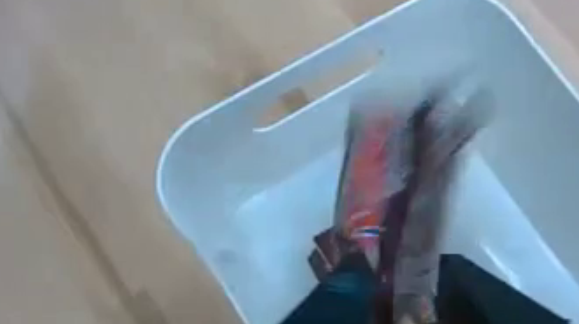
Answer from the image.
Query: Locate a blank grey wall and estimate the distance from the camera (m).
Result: I can't see the blank grey wall here.
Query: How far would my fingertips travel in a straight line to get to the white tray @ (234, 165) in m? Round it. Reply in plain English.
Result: Straight-line range from the fingertips to the white tray @ (234, 165): 0.13 metres.
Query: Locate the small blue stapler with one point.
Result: I'd need a view that shows the small blue stapler, and this one doesn't.
